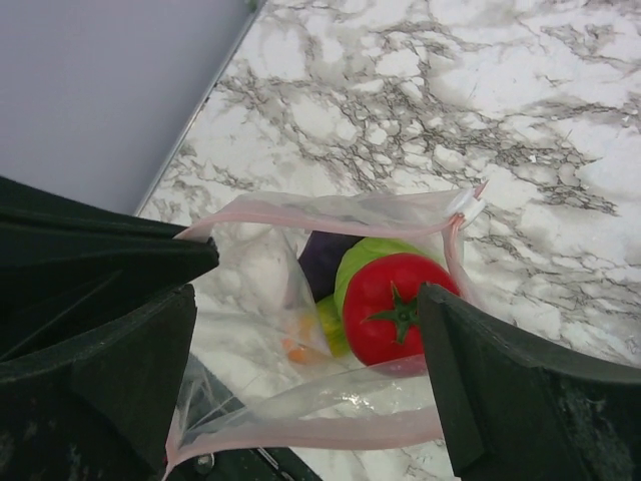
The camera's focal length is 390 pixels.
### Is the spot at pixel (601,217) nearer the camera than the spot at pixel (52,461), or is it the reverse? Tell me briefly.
The spot at pixel (52,461) is closest.

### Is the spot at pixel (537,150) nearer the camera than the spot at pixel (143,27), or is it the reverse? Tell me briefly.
The spot at pixel (537,150) is closest.

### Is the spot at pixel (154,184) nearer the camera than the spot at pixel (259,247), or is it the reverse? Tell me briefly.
The spot at pixel (259,247) is closest.

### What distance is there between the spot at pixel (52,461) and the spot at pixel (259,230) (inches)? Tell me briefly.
They're about 17.7 in apart.

